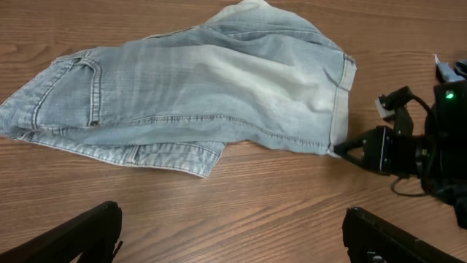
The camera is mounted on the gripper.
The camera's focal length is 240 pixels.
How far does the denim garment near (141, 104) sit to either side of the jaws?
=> The left/right gap between the gripper fingers and the denim garment measures 12.0 centimetres to the left.
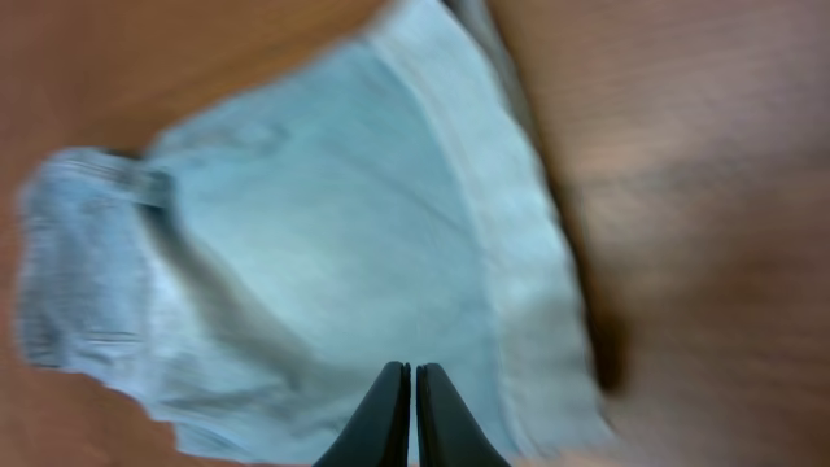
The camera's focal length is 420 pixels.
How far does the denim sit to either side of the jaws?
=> The left/right gap between the gripper fingers and the denim measures 5.1 centimetres to the left.
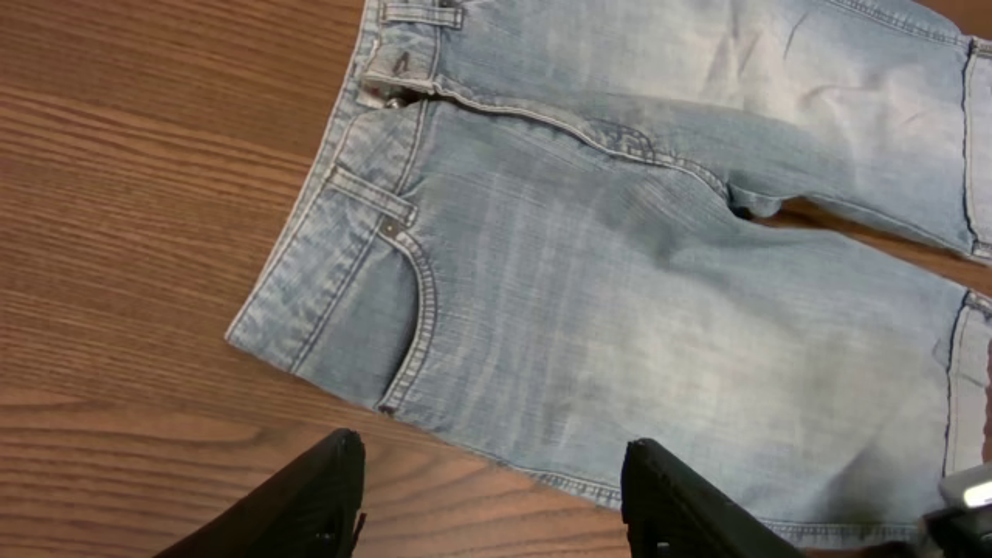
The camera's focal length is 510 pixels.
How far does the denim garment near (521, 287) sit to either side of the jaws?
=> The left/right gap between the gripper fingers and the denim garment measures 1.6 centimetres to the right.
